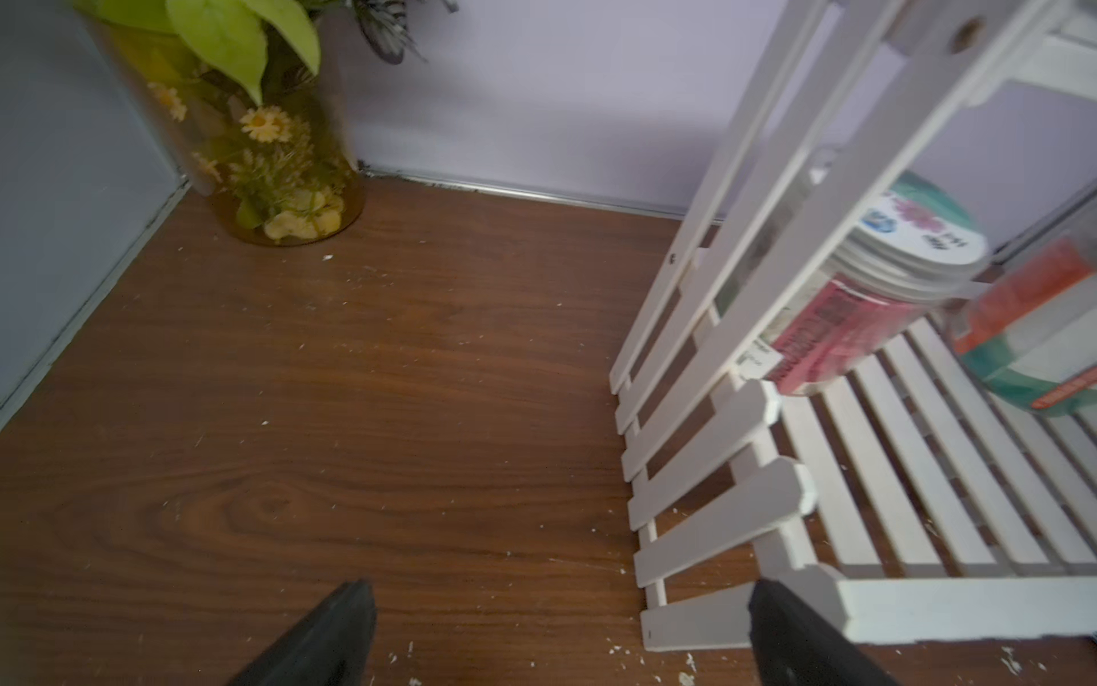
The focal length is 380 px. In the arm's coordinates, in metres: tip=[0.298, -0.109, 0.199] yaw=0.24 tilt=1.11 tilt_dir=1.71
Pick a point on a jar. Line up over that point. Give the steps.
Jar: pixel (912, 251)
Where the gripper would land: (494, 640)
Error right in the picture ≈ 0.131 m
Error up in the picture ≈ 0.104 m
Picture right, in the arm's axes = (cos(yaw), sin(yaw)) = (cos(0.24), sin(0.24)) = (0.971, 0.238)
Picture up, in the arm's axes = (-sin(yaw), cos(yaw)) = (-0.238, 0.971)
Move = error right * picture right + error up * picture up = 0.131 * (0.971, 0.238) + 0.104 * (-0.238, 0.971) = (0.102, 0.132) m
Goal = tip + move = (0.298, -0.109) + (0.102, 0.132) = (0.400, 0.023) m
Length of the move = sqrt(0.102^2 + 0.132^2) = 0.167 m
Already lined up (within 0.02 m)? 0.167 >= 0.02, so no
